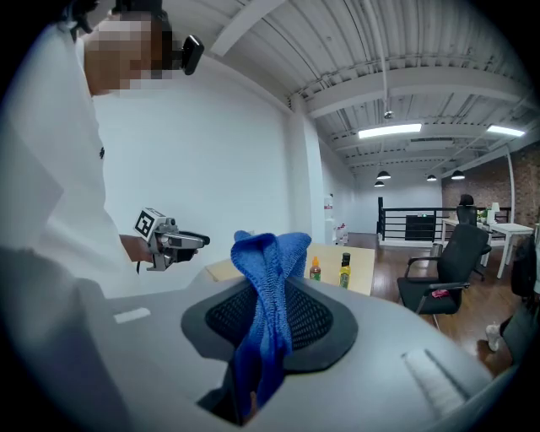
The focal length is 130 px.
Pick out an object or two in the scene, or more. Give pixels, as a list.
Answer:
- cloth (268, 287)

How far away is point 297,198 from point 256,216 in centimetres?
72.5

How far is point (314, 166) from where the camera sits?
1.752m

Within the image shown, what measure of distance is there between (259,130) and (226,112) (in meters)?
0.423

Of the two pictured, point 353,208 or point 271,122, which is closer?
point 271,122

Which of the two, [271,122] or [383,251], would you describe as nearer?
[271,122]

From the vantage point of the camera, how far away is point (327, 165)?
9.728 ft

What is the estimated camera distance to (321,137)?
8.234ft

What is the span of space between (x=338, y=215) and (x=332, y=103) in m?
2.923

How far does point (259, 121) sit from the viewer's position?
4.255ft

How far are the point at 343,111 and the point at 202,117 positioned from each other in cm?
259.7

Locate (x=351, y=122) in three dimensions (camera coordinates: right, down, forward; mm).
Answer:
(1794, -2074, 2253)

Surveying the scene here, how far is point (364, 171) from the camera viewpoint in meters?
4.856

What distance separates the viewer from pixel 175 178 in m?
0.737

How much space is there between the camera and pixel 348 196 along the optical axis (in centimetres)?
472.3

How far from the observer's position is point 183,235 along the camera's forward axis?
0.869ft

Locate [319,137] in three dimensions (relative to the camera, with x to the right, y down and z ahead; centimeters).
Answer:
(100.4, -163.1, 240.8)

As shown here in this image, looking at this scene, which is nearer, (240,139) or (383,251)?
(240,139)
